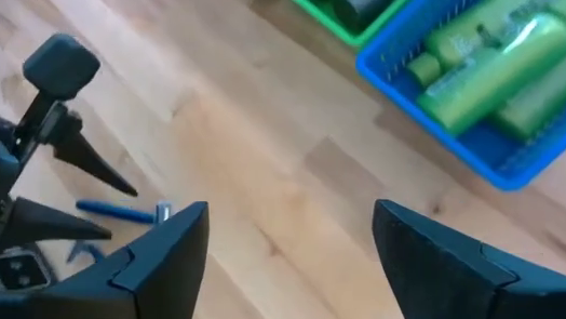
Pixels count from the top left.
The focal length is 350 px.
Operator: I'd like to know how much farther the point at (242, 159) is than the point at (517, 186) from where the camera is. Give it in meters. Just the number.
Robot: 0.117
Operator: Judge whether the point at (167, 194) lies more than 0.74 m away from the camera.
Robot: No
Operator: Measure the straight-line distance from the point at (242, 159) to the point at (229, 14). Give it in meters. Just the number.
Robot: 0.138
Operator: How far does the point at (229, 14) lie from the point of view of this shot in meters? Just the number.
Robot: 0.324
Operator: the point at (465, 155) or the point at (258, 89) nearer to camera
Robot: point at (465, 155)
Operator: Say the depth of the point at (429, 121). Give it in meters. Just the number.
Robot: 0.197
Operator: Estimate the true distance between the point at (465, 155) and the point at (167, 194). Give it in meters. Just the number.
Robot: 0.235
